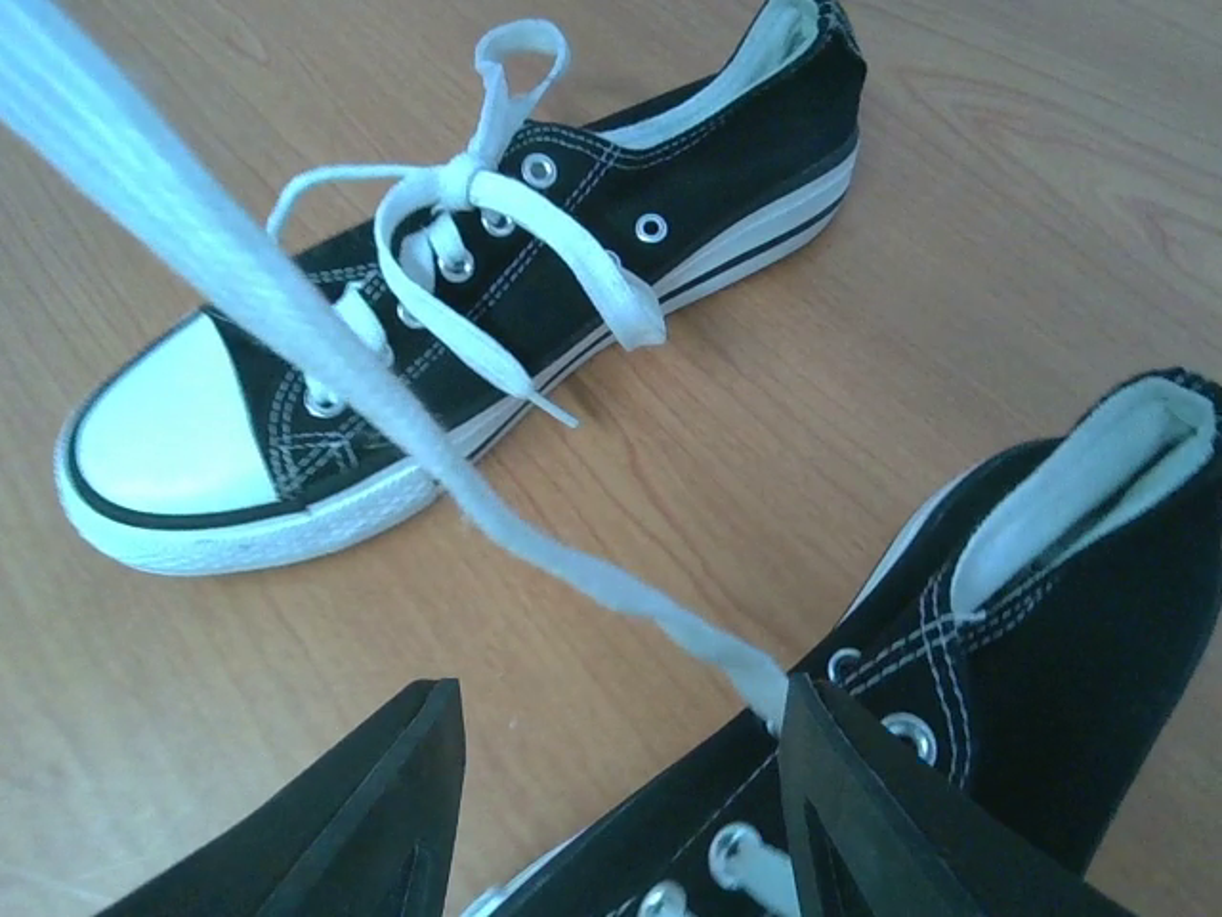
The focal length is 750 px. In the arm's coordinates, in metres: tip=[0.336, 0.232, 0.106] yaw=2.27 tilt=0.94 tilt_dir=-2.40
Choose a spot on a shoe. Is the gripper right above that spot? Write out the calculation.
Shoe: at (558, 239)
Where the gripper would land: (641, 783)
Error right in the picture ≈ -0.018 m
Error up in the picture ≈ 0.113 m
Picture right, in the arm's axes = (cos(yaw), sin(yaw)) = (cos(2.27), sin(2.27)) = (-0.644, 0.765)
Picture up, in the arm's axes = (-sin(yaw), cos(yaw)) = (-0.765, -0.644)
Move = error right · picture right + error up · picture up = -0.018 · (-0.644, 0.765) + 0.113 · (-0.765, -0.644) = (-0.075, -0.087) m
Target = tip + move = (0.336, 0.232) + (-0.075, -0.087) = (0.261, 0.145) m
Distance to move = √((-0.075)² + (-0.087)²) = 0.115 m
Lined up (within 0.02 m)? 0.115 ≥ 0.02, so no
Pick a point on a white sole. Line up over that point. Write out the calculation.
White sole: at (392, 495)
Where the gripper would land: (641, 783)
Error right in the picture ≈ -0.066 m
Error up in the picture ≈ 0.068 m
Picture right, in the arm's axes = (cos(yaw), sin(yaw)) = (cos(2.27), sin(2.27)) = (-0.644, 0.765)
Picture up, in the arm's axes = (-sin(yaw), cos(yaw)) = (-0.765, -0.644)
Move = error right · picture right + error up · picture up = -0.066 · (-0.644, 0.765) + 0.068 · (-0.765, -0.644) = (-0.010, -0.094) m
Target = tip + move = (0.336, 0.232) + (-0.010, -0.094) = (0.326, 0.138) m
Distance to move = √((-0.010)² + (-0.094)²) = 0.095 m
Lined up already (within 0.02 m)? 0.095 ≥ 0.02, so no
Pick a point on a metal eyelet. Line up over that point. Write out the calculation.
Metal eyelet: at (913, 725)
Where the gripper would land: (641, 783)
Error right in the picture ≈ 0.047 m
Error up in the picture ≈ 0.005 m
Picture right, in the arm's axes = (cos(yaw), sin(yaw)) = (cos(2.27), sin(2.27)) = (-0.644, 0.765)
Picture up, in the arm's axes = (-sin(yaw), cos(yaw)) = (-0.765, -0.644)
Move = error right · picture right + error up · picture up = 0.047 · (-0.644, 0.765) + 0.005 · (-0.765, -0.644) = (-0.034, 0.033) m
Target = tip + move = (0.336, 0.232) + (-0.034, 0.033) = (0.302, 0.265) m
Distance to move = √((-0.034)² + 0.033²) = 0.047 m
Lined up already (within 0.02 m)? 0.047 ≥ 0.02, so no
